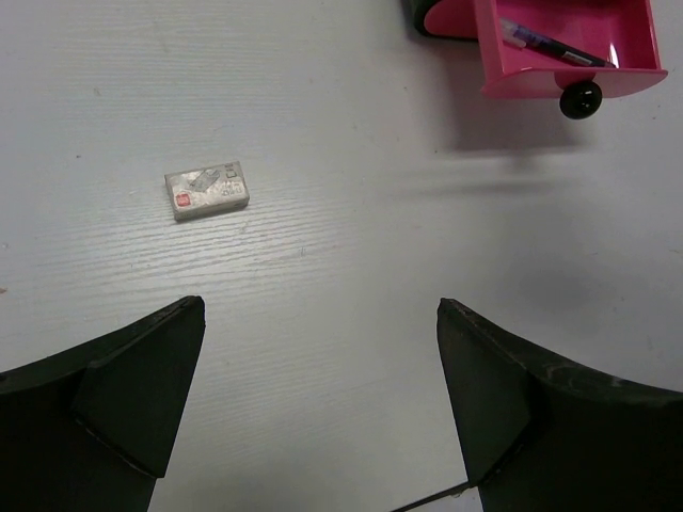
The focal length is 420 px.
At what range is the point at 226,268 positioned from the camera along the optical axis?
0.307m

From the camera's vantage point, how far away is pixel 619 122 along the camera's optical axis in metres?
0.469

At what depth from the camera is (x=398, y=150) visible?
1.220 feet

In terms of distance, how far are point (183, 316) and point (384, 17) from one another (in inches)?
14.87

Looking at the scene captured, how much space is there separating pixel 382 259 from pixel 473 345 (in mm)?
238

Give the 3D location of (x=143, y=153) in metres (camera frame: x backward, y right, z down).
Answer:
(-0.305, -0.139, -0.079)

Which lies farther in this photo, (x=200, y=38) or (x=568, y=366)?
(x=200, y=38)

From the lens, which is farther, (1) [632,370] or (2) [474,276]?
(1) [632,370]

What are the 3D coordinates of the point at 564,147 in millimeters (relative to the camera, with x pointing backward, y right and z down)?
(-434, 241, -118)

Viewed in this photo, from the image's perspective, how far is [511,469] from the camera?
86 mm

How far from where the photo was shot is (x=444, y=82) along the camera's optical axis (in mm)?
403

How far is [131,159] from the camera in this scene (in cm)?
30.2

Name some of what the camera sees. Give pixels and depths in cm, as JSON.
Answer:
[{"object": "small whitish block", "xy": [208, 190], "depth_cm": 29.8}, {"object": "dark blue pen", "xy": [555, 45], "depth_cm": 35.6}, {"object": "open drawer", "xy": [534, 80], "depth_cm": 32.1}]

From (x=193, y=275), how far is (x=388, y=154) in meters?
0.195

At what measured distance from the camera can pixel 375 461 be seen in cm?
31.1

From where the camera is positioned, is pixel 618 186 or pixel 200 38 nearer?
pixel 200 38

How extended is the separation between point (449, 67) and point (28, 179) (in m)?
0.371

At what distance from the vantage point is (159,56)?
0.323 meters
